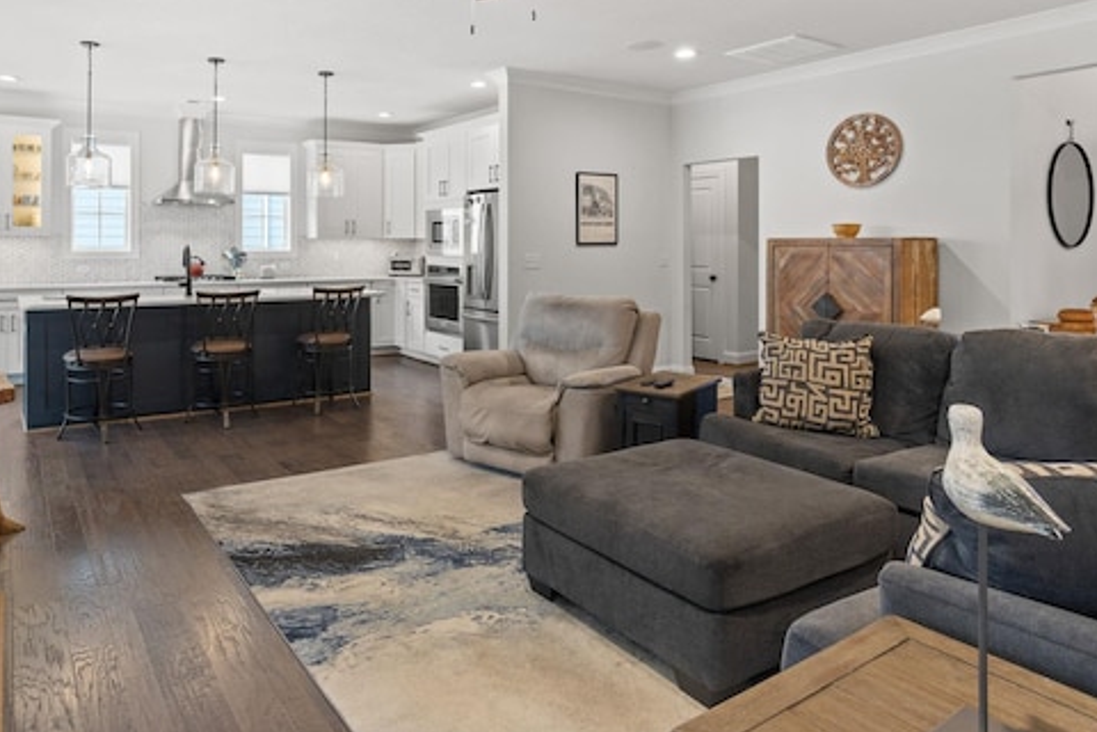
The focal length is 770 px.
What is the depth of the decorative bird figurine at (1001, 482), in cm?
105.1
